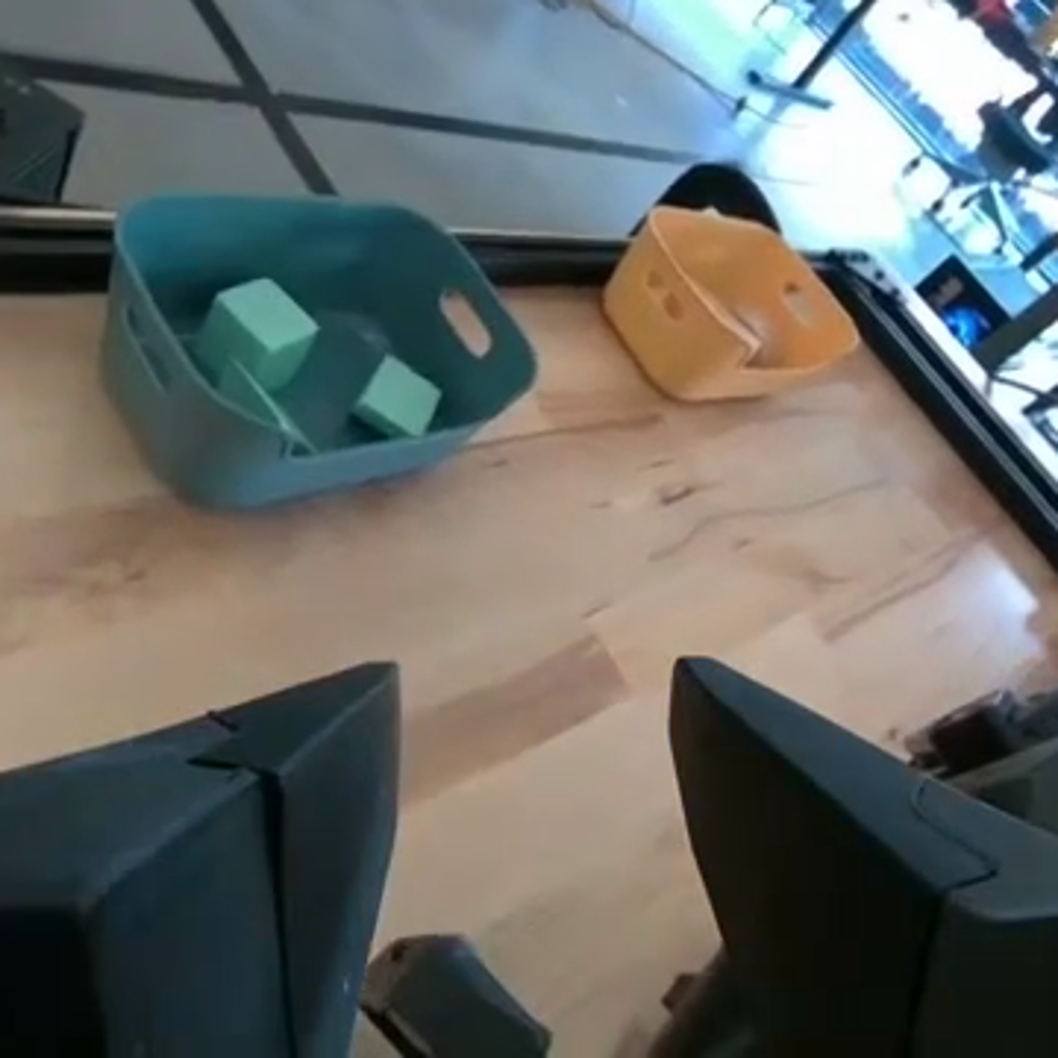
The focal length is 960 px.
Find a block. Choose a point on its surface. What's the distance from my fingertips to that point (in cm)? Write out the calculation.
Where the fingertips would meet: at (535, 705), depth ≈ 11.0 cm
Block: at (257, 333), depth ≈ 35.0 cm
Ahead = object depth − fingertip depth = 35.0 − 11.0 = 24.0 cm
Right of the fingertips ≈ -8.0 cm
Down from the fingertips ≈ -9.4 cm
Total distance = √(ahead² + right² + down²) = √(24.0² + (-8.0)² + (-9.4)²) = 27.0 cm
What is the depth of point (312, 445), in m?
0.373
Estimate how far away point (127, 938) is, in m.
0.039
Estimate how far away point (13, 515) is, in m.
0.294
